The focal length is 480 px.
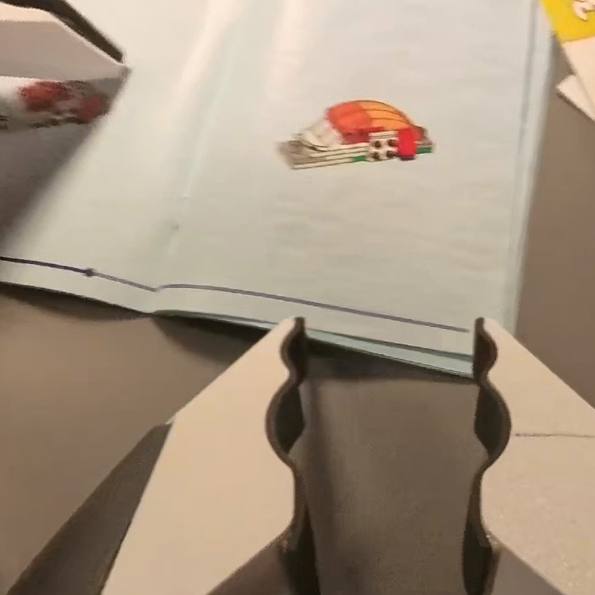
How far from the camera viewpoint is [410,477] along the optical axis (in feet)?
0.471

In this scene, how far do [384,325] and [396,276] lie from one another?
1.9cm

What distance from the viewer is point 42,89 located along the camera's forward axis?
8.80 inches

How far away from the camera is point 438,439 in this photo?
0.481ft

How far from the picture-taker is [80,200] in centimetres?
20.0

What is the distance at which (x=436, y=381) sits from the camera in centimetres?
15.4

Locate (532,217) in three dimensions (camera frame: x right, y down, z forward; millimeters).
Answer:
(89, -29, 170)

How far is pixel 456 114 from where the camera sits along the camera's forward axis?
0.188 m

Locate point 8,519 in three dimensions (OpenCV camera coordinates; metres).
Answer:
(-0.087, 0.071, 0.162)

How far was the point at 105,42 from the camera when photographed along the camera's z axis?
0.214 meters

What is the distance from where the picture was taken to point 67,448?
0.551 ft

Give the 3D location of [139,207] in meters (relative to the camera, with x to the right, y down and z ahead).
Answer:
(-0.052, -0.029, 0.192)

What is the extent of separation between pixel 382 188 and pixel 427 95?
1.74 inches

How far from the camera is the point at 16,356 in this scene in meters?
0.183
